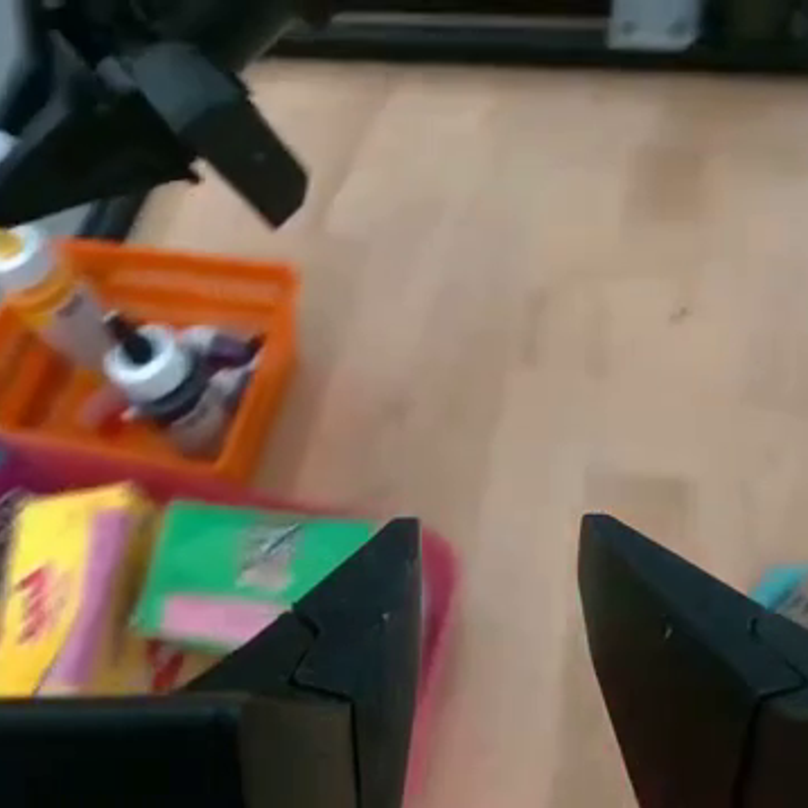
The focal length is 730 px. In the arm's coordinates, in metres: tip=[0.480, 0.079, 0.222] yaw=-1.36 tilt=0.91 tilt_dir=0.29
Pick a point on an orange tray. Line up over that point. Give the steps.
Orange tray: pixel (19, 393)
Going straight down, the gripper lands at: (513, 748)
Error right in the image ~ -0.242 m
Error up in the image ~ 0.166 m
Image right, in the arm's axes = (cos(yaw), sin(yaw)) = (cos(-1.36), sin(-1.36)) = (0.209, -0.978)
Image up, in the arm's axes = (-sin(yaw), cos(yaw)) = (0.978, 0.209)
Move = error right * image right + error up * image up = -0.242 * (0.209, -0.978) + 0.166 * (0.978, 0.209) = (0.112, 0.271) m
Target = tip + move = (0.480, 0.079) + (0.112, 0.271) = (0.592, 0.350) m
Distance to move = sqrt(0.112**2 + 0.271**2) = 0.293 m
Lined up to begin with (within 0.02 m)? 0.293 >= 0.02, so no
